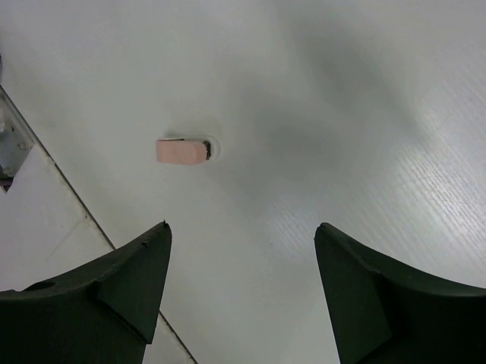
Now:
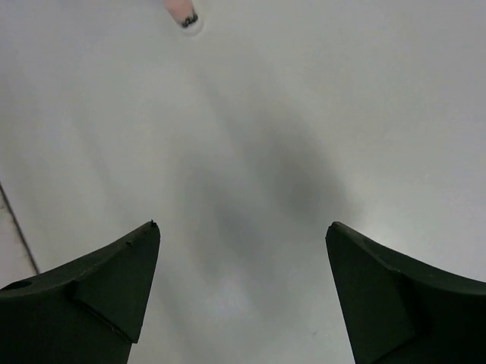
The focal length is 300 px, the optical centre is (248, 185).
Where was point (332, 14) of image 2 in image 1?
out of view
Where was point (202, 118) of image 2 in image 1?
[240, 126]
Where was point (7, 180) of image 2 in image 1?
[83, 193]
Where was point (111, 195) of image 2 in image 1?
[170, 203]
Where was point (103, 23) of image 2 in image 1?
[124, 33]
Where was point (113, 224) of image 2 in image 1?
[178, 229]
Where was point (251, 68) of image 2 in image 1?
[283, 66]
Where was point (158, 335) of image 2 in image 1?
[232, 316]
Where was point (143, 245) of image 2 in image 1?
on the gripper
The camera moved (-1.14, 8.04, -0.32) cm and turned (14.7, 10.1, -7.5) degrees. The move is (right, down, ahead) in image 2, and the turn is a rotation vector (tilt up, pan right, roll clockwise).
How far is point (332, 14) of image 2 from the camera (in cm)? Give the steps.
In image 1: out of view, so can't triangulate
Depth ≈ 27.5 cm
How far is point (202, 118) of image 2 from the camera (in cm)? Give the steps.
In image 1: (240, 126)
Lens distortion: small
Corrected for the turn = (240, 126) rotated by (-14.7, -10.1, 7.5) degrees = (190, 199)
Disparity in y = 199 - 118 = 81 px
Pixels from centre = 199 - 185 = 14 px
Depth = (focal length · move down - pixels from centre · move ahead) / disparity = (300 · 8.04 - 14 · (-0.32)) / 81 = (2412 - (-4.48)) / 81 = 2416.48 / 81 = 29.8 cm
